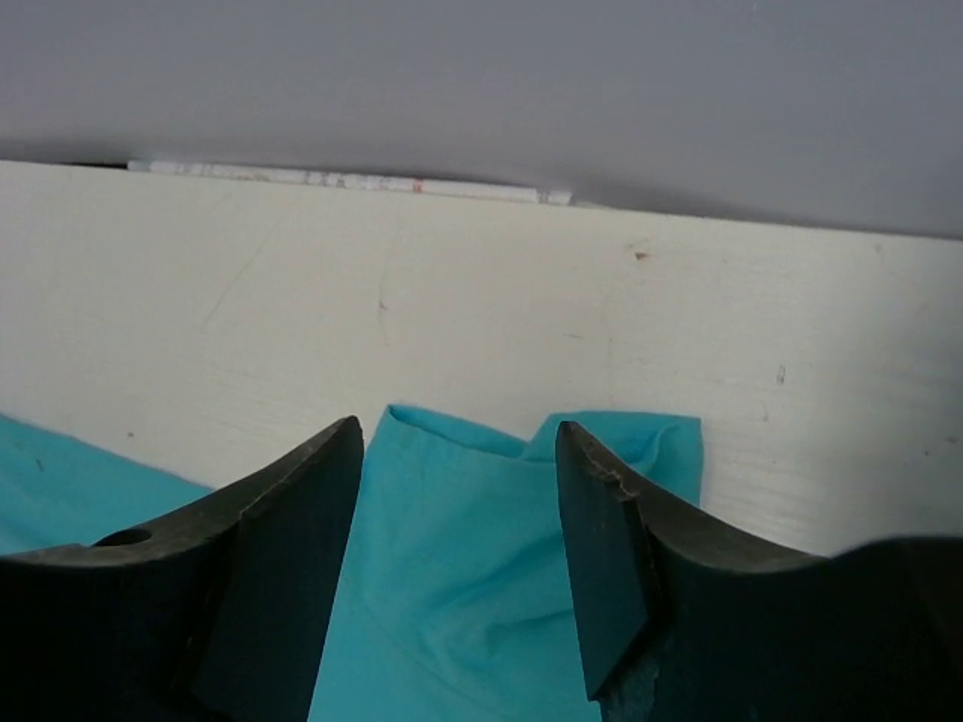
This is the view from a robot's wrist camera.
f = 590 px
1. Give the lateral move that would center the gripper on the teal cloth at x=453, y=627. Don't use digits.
Left: six millimetres.
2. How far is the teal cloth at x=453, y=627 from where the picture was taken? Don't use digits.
Two hundred fifty-nine millimetres.
